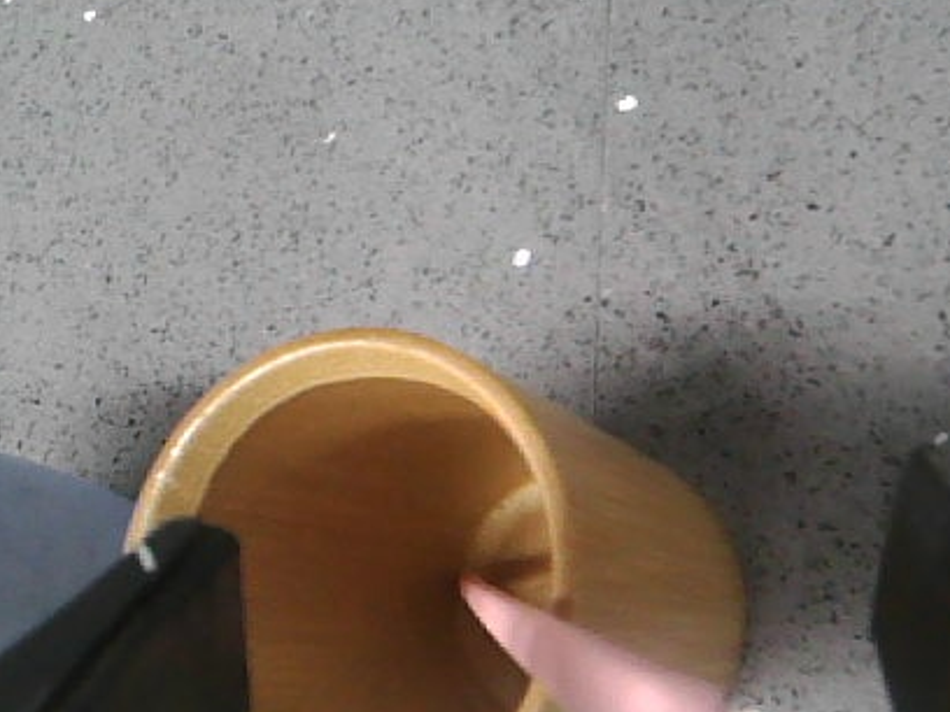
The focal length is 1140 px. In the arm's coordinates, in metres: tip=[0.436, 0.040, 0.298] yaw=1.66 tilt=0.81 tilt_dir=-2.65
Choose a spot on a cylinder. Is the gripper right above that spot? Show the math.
Cylinder: pixel (632, 540)
Going straight down, the gripper lands at: (587, 598)
Offset right in the picture ≈ -0.019 m (as if seen from straight overhead; perspective puts the point's pixel right of the landing spot)
Offset up in the picture ≈ 0.017 m
Picture right, in the arm's axes = (cos(yaw), sin(yaw)) = (cos(1.66), sin(1.66)) = (-0.089, 0.996)
Picture up, in the arm's axes = (-sin(yaw), cos(yaw)) = (-0.996, -0.089)
Move = offset right · picture right + offset up · picture up = -0.019 · (-0.089, 0.996) + 0.017 · (-0.996, -0.089) = (-0.015, -0.020) m
Target = tip + move = (0.436, 0.040) + (-0.015, -0.020) = (0.421, 0.020) m
Distance to move = √((-0.015)² + (-0.020)²) = 0.025 m
Lined up (within 0.02 m)? 0.025 ≥ 0.02, so no
